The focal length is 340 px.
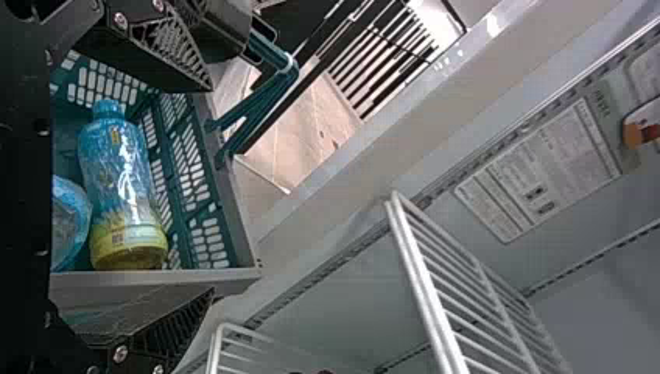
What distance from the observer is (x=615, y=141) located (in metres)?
0.333

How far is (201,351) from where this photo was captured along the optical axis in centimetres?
47.4

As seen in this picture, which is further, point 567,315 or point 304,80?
point 304,80

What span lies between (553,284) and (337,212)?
0.350m

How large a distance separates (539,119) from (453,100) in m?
0.086

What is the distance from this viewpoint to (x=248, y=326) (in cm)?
45.0

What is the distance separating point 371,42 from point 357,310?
421.3 centimetres

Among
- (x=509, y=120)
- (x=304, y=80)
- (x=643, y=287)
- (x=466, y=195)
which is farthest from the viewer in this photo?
(x=304, y=80)

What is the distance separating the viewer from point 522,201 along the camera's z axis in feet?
1.221

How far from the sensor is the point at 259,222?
14.76 inches

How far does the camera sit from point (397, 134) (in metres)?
0.303

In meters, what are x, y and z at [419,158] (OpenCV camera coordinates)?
(0.080, -0.026, 0.321)

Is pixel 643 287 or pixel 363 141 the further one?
pixel 643 287

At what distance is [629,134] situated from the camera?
1.062 ft

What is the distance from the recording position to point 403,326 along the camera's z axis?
50.8cm

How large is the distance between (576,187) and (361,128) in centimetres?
25.0

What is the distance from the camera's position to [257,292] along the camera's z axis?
0.412 metres

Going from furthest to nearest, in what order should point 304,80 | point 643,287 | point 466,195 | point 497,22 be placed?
point 304,80 > point 643,287 > point 466,195 > point 497,22

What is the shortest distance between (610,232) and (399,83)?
345.1 centimetres

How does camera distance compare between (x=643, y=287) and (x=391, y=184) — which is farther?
(x=643, y=287)

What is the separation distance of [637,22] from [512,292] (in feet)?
1.103

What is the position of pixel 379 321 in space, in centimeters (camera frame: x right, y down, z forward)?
(6.4, 19.8, 49.0)

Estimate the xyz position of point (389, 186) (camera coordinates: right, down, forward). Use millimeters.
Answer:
(54, 1, 336)
